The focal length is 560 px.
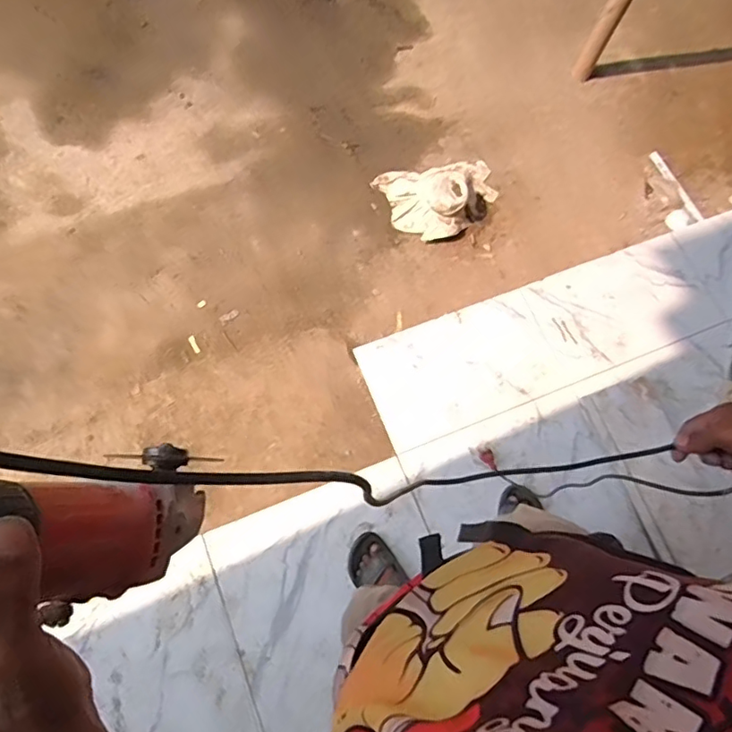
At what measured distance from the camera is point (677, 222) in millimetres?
1940

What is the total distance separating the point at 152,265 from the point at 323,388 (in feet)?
2.402

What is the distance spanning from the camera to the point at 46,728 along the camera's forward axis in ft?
0.786

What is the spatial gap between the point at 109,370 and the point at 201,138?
89.3cm

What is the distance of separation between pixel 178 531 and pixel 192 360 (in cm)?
144.0

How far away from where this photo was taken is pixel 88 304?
5.814 ft

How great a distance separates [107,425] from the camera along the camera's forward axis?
1.595m

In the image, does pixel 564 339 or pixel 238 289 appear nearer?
pixel 564 339

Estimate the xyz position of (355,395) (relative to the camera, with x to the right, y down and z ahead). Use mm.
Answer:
(-28, 84, 1541)

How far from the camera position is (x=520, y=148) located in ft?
6.569

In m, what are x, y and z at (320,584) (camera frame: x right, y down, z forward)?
(-0.106, 0.515, 1.307)

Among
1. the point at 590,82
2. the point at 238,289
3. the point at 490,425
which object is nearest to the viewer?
the point at 490,425

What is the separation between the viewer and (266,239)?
73.58 inches

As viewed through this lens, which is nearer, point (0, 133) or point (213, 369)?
point (213, 369)

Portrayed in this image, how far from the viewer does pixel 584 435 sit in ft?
4.701

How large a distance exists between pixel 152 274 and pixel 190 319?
0.204 meters

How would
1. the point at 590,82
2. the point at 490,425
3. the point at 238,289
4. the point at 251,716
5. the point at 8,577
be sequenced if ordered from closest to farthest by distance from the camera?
the point at 8,577, the point at 251,716, the point at 490,425, the point at 238,289, the point at 590,82

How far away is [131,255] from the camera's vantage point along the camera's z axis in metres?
1.828

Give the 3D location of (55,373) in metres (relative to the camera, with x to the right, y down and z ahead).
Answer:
(-0.954, 0.024, 1.702)

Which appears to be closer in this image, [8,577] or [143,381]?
[8,577]

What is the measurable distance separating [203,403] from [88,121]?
1221mm

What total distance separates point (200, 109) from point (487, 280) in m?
1.215

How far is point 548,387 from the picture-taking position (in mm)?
1489
